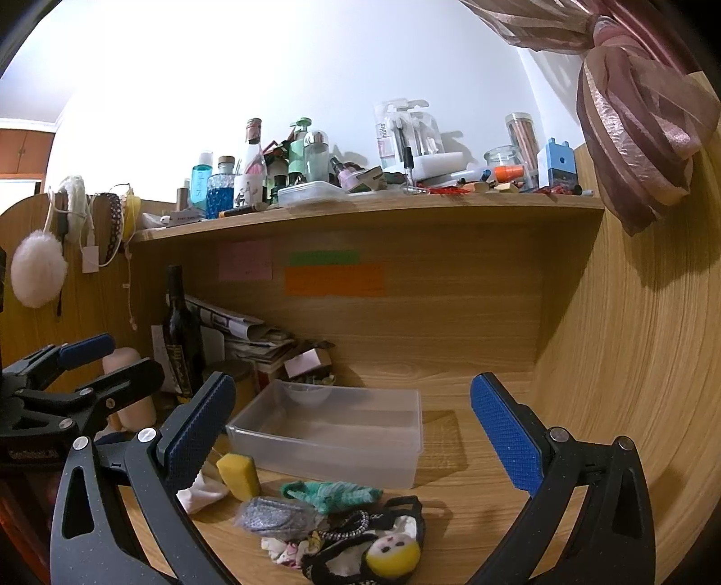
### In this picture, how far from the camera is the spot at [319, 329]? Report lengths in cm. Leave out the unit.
57.1

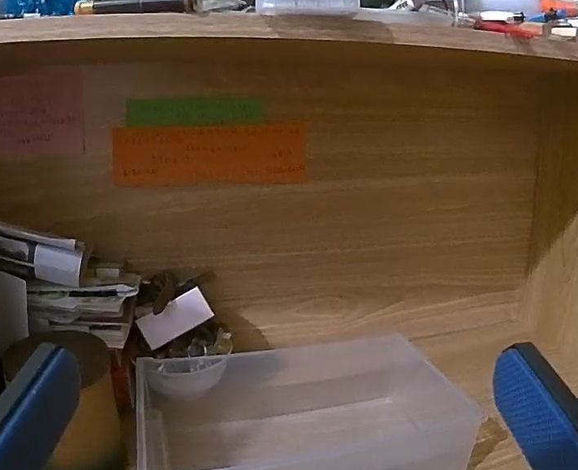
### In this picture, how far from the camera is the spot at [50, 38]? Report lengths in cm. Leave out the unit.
25.7

